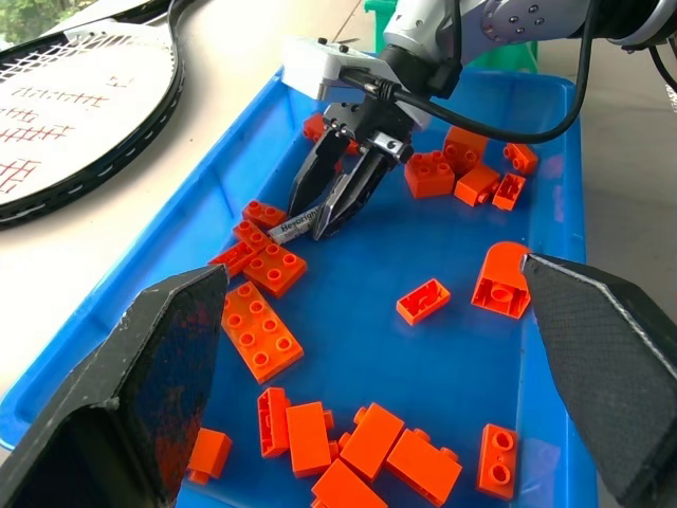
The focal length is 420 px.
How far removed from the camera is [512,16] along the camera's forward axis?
9.66 inches

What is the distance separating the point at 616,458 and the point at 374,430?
0.463 ft

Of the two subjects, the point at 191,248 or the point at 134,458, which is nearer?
the point at 134,458

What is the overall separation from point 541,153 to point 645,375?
298mm

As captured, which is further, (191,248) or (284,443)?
(191,248)

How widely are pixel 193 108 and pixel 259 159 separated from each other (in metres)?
0.151

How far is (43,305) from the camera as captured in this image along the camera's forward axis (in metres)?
0.266

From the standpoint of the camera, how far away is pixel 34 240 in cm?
30.7

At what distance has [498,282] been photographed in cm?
23.1

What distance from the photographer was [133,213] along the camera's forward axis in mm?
321

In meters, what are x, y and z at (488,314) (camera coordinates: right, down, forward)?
(0.089, 0.035, 0.250)

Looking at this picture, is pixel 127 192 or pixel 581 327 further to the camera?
pixel 127 192

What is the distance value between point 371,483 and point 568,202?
0.593 ft

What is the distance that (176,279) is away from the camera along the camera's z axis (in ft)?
0.270

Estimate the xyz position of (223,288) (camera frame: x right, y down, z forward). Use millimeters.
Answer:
(-27, 7, 97)

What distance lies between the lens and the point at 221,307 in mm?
95

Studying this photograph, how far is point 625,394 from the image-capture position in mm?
64

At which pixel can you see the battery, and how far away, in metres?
(291, 225), 0.289 metres
